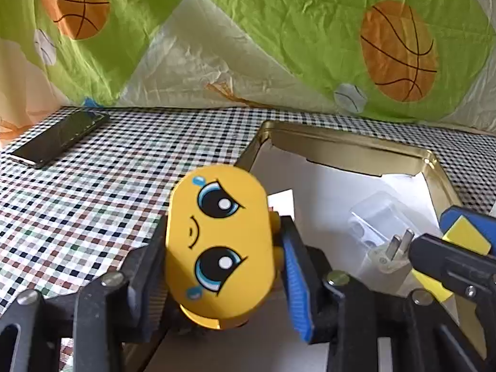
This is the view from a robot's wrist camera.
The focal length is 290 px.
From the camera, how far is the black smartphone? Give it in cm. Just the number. 32.2
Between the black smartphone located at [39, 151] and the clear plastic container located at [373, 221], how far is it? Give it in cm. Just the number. 37.9
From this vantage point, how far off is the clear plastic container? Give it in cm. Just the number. 20.2
